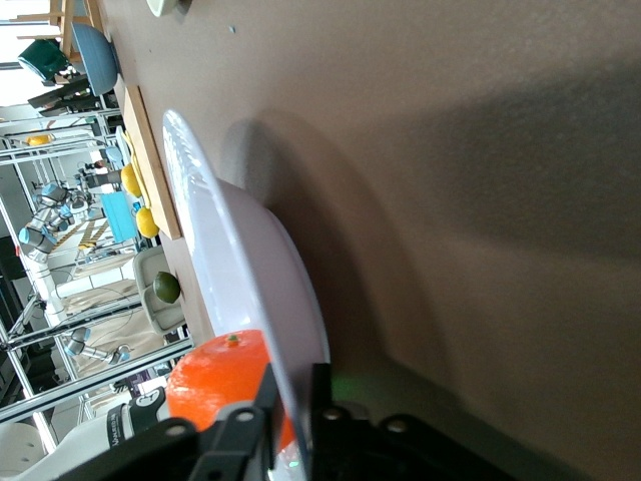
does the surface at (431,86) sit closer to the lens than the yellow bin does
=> I can't see the yellow bin here.
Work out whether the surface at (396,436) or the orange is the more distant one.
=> the orange
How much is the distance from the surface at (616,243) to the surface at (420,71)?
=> 2.2 in
